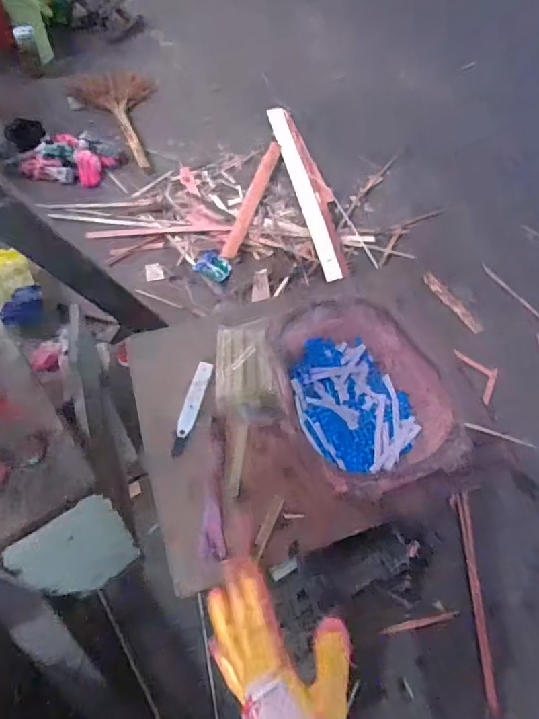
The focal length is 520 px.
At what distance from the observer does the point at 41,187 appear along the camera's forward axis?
2.196m

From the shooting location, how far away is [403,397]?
0.821 metres

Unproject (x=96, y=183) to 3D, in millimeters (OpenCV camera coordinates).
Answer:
(-752, -767, 2242)

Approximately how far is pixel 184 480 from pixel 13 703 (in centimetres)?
85.7

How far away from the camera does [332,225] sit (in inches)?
82.27

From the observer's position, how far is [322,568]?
0.854 meters

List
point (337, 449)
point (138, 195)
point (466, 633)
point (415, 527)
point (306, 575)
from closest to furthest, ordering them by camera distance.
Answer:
point (337, 449), point (306, 575), point (415, 527), point (466, 633), point (138, 195)

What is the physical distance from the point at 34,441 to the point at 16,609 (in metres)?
0.370

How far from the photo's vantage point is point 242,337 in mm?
809

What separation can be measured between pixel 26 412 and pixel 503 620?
1348 millimetres

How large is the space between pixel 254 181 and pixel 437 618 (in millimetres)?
1814

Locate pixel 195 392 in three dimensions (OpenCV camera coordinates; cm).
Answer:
(-11.4, 5.1, 80.1)

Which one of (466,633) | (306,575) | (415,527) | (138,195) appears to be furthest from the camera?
(138,195)

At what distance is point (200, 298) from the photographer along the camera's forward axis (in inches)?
76.10

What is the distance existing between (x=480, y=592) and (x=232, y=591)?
1202mm

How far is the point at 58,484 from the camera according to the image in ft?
2.516

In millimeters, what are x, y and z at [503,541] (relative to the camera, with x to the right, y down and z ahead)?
(691, 538, 1526)

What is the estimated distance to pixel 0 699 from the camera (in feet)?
3.756

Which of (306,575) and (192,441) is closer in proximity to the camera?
(192,441)

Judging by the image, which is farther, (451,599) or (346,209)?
(346,209)

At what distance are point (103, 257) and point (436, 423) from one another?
158.6 centimetres

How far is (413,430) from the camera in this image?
2.588 ft

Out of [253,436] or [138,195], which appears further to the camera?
[138,195]
